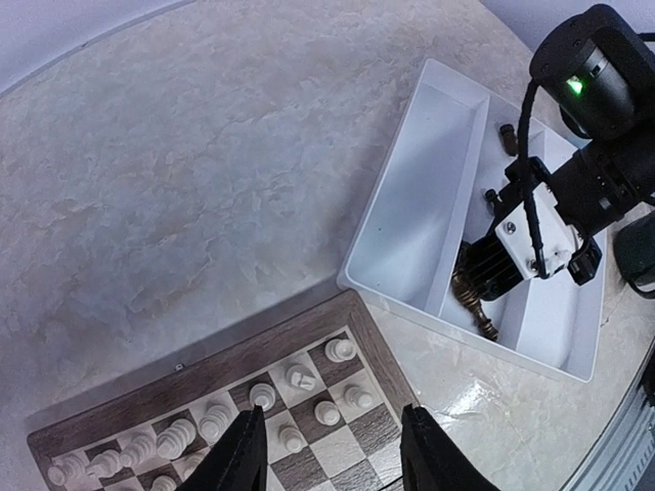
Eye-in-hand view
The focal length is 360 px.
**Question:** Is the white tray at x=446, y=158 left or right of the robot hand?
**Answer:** The answer is right.

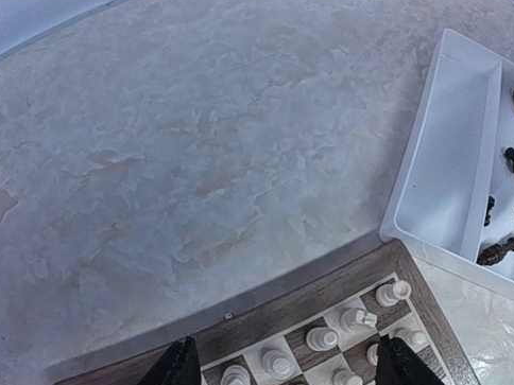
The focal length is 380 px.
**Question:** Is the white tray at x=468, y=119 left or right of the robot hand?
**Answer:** The answer is right.

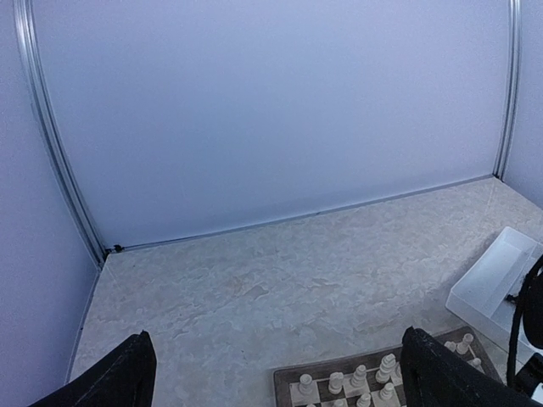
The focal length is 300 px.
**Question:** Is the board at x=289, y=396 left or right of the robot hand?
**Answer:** The answer is right.

